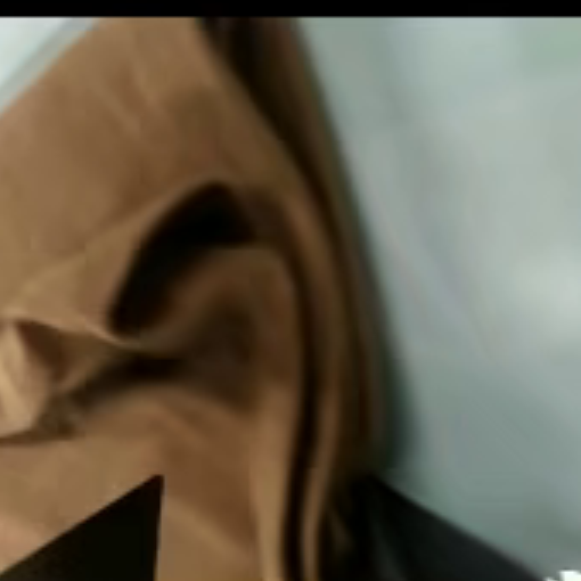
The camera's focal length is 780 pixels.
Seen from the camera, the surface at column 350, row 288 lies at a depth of 15 centimetres.
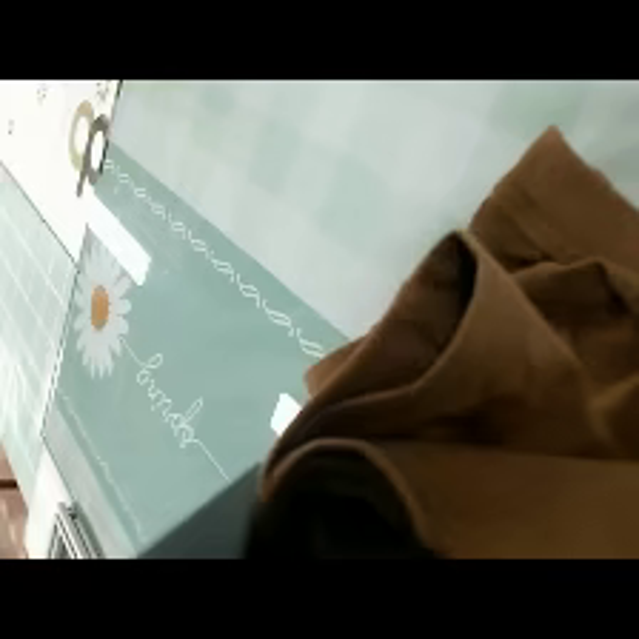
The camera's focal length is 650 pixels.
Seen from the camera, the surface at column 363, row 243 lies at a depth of 32 centimetres.
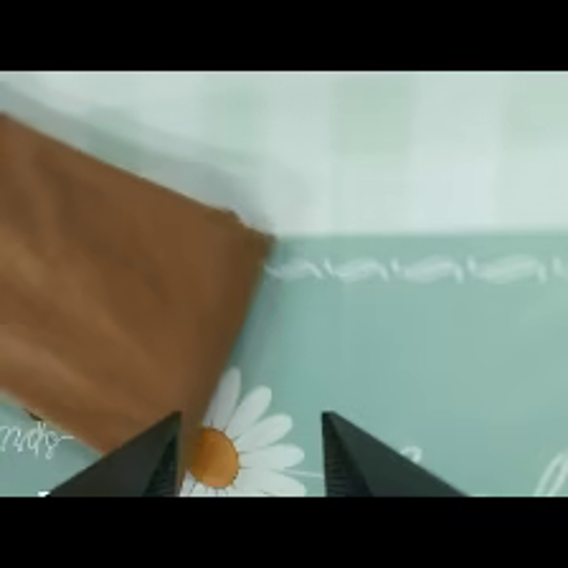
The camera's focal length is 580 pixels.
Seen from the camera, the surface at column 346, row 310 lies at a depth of 30 centimetres.
